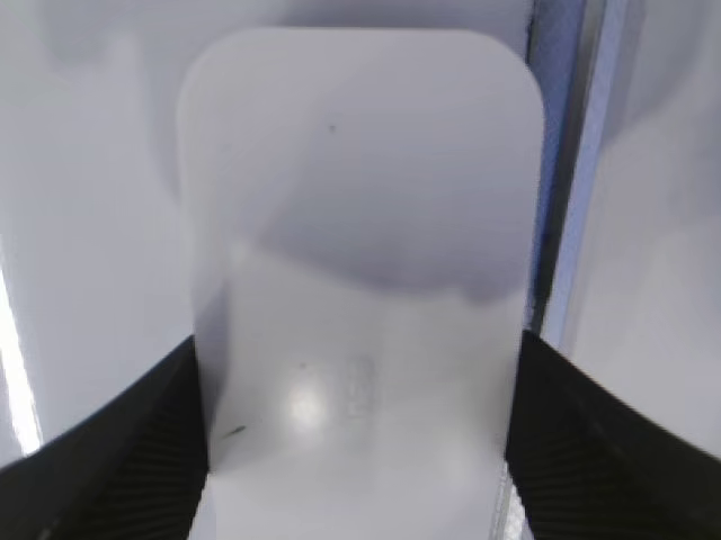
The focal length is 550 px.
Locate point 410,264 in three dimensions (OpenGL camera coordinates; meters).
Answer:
(0.008, -0.003, -0.094)

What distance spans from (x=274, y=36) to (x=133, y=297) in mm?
76

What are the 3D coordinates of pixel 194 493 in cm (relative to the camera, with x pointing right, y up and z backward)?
(-3.1, -4.5, -10.3)

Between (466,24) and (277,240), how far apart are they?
2.32 inches

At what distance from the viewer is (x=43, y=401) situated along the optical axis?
14.2 centimetres

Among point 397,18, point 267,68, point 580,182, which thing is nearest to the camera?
point 267,68

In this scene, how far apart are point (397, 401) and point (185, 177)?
0.178 feet

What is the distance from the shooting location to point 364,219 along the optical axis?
0.092 meters

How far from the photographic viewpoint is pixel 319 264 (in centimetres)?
9.4

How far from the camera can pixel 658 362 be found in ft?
0.516

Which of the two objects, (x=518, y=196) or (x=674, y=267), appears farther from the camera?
(x=674, y=267)

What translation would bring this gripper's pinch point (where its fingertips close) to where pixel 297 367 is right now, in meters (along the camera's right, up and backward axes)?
(-0.011, 0.004, 0.022)

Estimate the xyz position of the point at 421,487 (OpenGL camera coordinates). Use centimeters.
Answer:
(1.1, -4.6, -10.8)

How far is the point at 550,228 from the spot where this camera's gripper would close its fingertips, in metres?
0.056

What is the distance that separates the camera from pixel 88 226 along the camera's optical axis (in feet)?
0.407

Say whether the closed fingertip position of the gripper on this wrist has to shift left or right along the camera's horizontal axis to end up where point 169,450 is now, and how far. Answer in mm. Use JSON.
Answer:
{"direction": "left", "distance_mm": 31}

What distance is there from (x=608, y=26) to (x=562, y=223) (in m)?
0.043

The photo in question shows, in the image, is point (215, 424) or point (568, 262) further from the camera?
point (568, 262)

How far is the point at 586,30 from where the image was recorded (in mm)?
114

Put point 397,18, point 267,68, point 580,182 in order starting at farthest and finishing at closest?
point 580,182 > point 397,18 > point 267,68

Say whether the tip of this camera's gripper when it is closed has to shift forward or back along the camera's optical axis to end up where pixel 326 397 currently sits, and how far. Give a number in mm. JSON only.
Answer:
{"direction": "back", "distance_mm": 20}

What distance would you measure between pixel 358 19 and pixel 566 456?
0.087 meters

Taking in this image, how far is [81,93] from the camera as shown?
4.43 inches

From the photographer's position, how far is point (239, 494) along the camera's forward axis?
0.353 feet

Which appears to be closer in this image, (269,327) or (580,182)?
(269,327)

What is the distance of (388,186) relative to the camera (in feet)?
0.297
